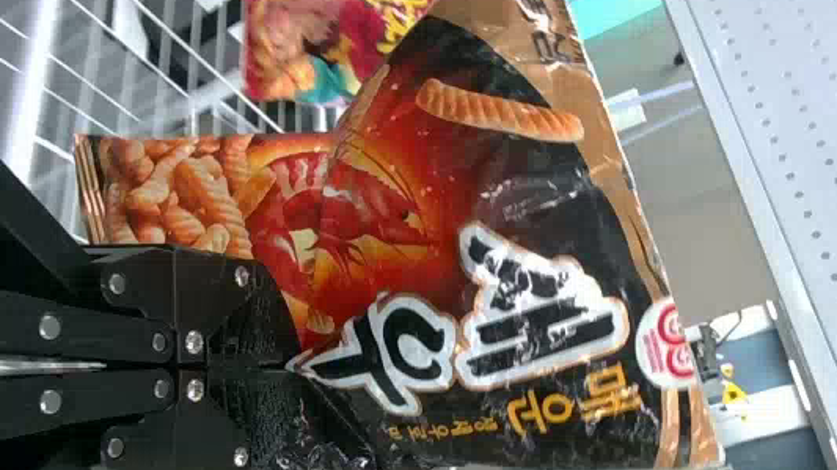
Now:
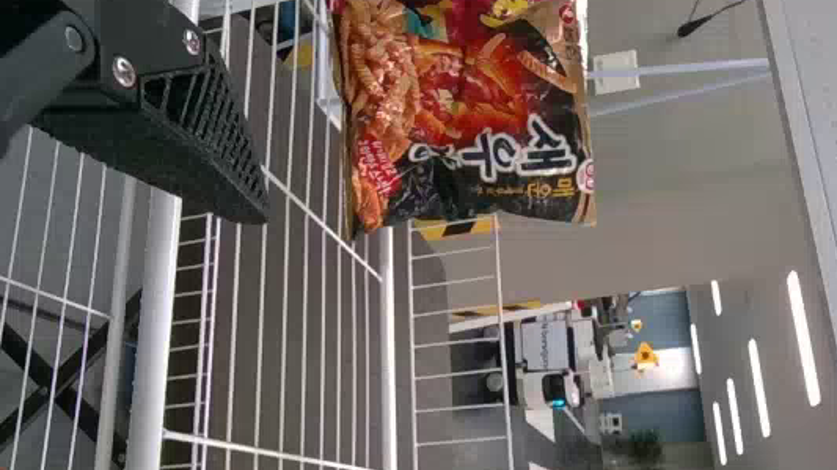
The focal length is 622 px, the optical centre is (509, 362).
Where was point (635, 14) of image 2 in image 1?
[636, 57]
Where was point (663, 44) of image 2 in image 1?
[668, 77]
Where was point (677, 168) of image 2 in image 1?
[703, 189]
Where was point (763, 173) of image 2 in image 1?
hidden
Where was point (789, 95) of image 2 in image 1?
[690, 42]
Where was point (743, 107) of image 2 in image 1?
hidden
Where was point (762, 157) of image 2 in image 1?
hidden
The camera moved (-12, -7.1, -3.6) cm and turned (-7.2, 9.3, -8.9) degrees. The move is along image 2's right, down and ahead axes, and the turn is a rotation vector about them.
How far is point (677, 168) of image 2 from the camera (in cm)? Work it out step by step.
Same point in image 1: (703, 189)
Lens distortion: small
Without the rotation = (703, 189) rotated by (7.2, -9.3, 8.9) degrees = (633, 135)
Parallax in x = 633 - 677 = -44 px
Pixels from centre = 633 - 509 = 124 px
Depth = (focal length * move right - pixels from centre * move ahead) / parallax = (622 * (-12) - 124 * (-3.6)) / (-44) = (-7464 - (-446.4)) / (-44) = -7017.6 / (-44) = 159.5 cm
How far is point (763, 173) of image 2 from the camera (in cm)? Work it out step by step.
Same point in image 1: hidden, so can't triangulate
Depth ≈ 155.6 cm
